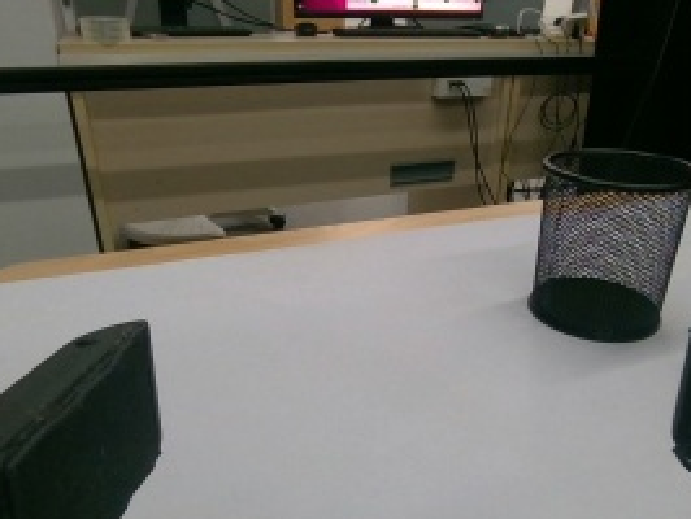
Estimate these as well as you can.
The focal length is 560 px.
### What would the cup at (614, 193) measure tip to tip (mm)? Reply in plain English.
About 124 millimetres, I think.

### Looking at this photo, what's the depth of the cup at (614, 193) (mm)? Reply in plain English.
Roughly 301 millimetres.

